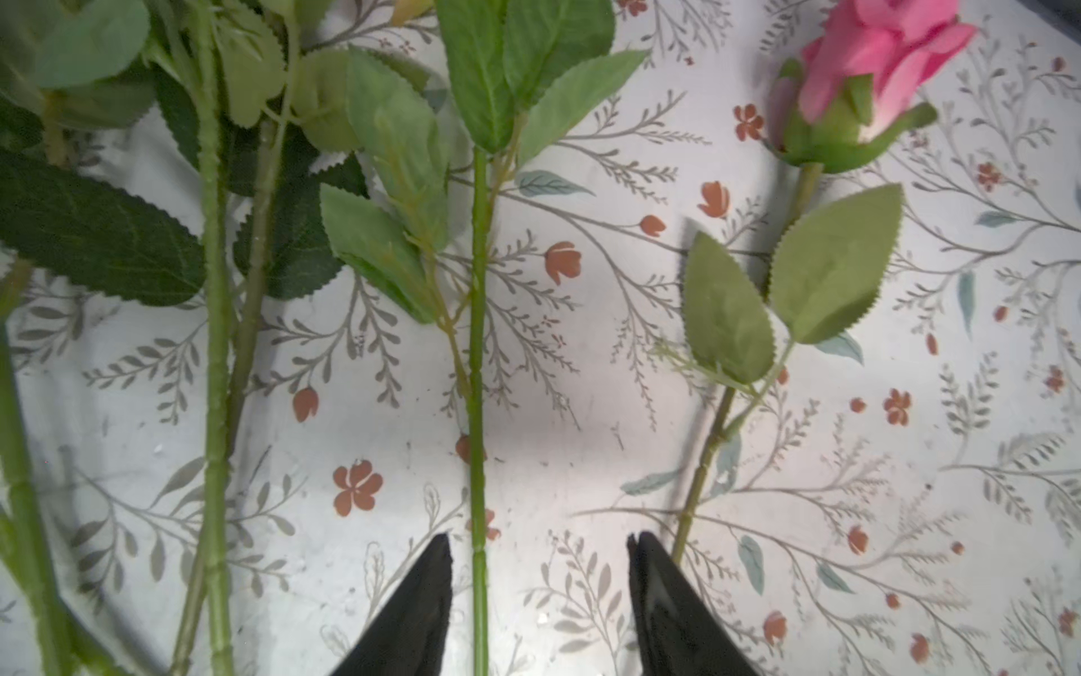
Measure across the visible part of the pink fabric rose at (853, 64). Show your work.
Physical span ≈ 4.0 cm
Edge pixels: (819, 38), (908, 105)
Span in the image = sqrt((908 - 819)^2 + (105 - 38)^2) = 111 px
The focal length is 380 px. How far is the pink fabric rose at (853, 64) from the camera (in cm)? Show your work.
Distance from the camera = focal length * physical span / span in the image = 380 * 4.0 / 111 = 13.7 cm
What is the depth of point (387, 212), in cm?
13.4
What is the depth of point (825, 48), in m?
0.145
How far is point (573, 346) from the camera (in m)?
0.146
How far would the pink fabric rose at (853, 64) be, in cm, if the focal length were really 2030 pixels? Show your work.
Distance from the camera = focal length * physical span / span in the image = 2030 * 4.0 / 111 = 73.2 cm
